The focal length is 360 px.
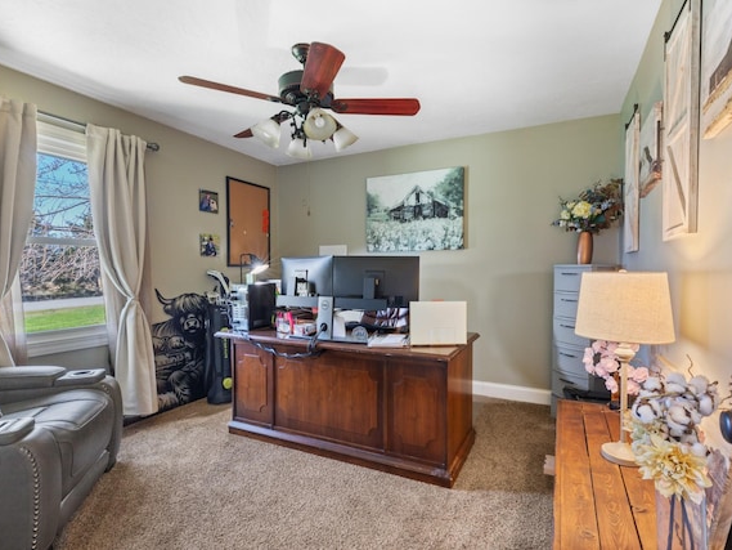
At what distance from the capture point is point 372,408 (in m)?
2.34

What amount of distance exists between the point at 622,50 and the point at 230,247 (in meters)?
3.79

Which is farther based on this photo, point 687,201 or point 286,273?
point 286,273

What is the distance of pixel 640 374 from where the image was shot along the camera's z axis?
1411 mm

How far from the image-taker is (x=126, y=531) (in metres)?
1.85

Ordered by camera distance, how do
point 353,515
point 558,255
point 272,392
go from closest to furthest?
point 353,515 → point 272,392 → point 558,255

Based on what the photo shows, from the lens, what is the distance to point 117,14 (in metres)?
1.98

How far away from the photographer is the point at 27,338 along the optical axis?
2.63 m

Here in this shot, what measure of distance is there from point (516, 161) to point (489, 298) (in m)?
1.35

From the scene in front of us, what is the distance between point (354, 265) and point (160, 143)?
2.30m

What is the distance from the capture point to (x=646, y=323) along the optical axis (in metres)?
1.23

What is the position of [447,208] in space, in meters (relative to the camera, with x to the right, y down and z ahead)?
(0.84, -0.69, 3.72)

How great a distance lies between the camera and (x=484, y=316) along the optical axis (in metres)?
3.60

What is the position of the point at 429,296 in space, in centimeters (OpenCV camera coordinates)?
(69, 24, 390)

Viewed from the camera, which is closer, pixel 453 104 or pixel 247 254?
pixel 453 104

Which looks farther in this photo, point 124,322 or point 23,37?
point 124,322

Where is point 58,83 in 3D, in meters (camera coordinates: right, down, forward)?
(-2.19, -1.37, 2.70)

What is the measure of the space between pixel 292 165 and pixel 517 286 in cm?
313

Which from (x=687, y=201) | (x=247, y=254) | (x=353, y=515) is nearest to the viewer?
(x=687, y=201)

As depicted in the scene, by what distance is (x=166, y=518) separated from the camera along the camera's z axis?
1.94 m

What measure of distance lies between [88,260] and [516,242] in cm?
370

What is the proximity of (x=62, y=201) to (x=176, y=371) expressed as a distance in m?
1.67

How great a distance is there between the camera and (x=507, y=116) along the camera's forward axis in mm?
3147
